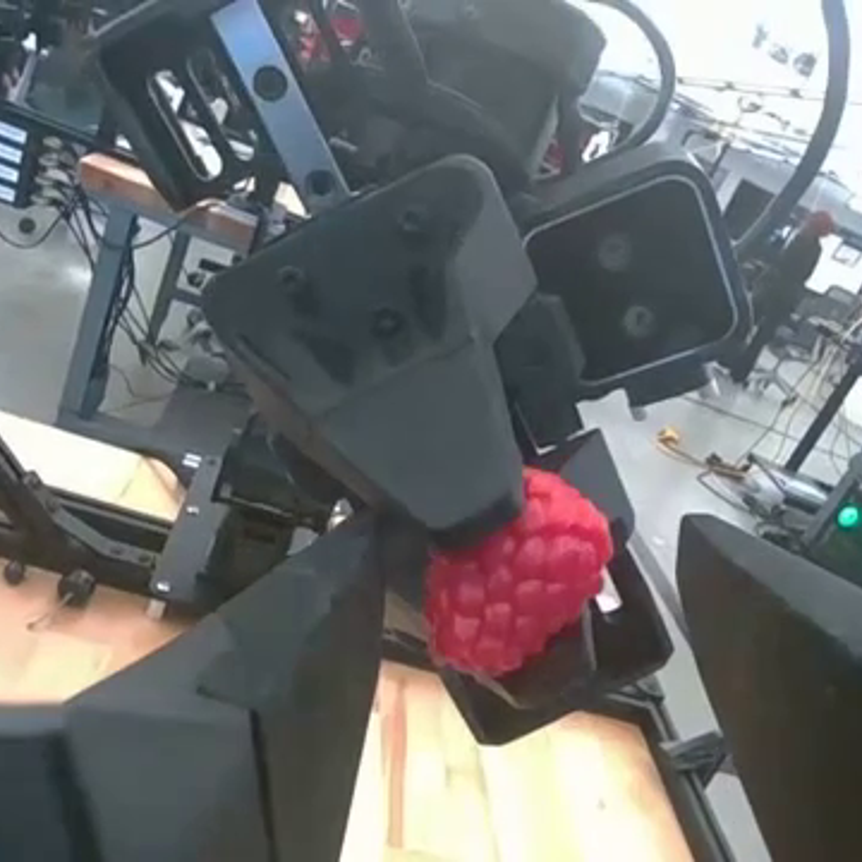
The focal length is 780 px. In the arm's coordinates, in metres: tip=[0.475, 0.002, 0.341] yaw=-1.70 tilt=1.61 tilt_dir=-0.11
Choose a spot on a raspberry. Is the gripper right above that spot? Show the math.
Raspberry: pixel (511, 587)
Spot straight below the gripper: (521, 559)
Gap right in the image ~ 0.000 m
Gap up in the image ~ -0.004 m
Image right, in the arm's axes = (cos(yaw), sin(yaw)) = (cos(-1.70), sin(-1.70)) = (-0.129, -0.992)
Image up, in the arm's axes = (-sin(yaw), cos(yaw)) = (0.992, -0.129)
Move = gap right * image right + gap up * image up = 0.000 * (-0.129, -0.992) + (-0.004) * (0.992, -0.129) = (-0.004, 0.001) m
Target = tip + move = (0.475, 0.002) + (-0.004, 0.001) = (0.471, 0.003) m
Length of the move = sqrt((-0.004)**2 + 0.001**2) = 0.004 m
Lined up (within 0.02 m)? 0.004 < 0.02, so yes
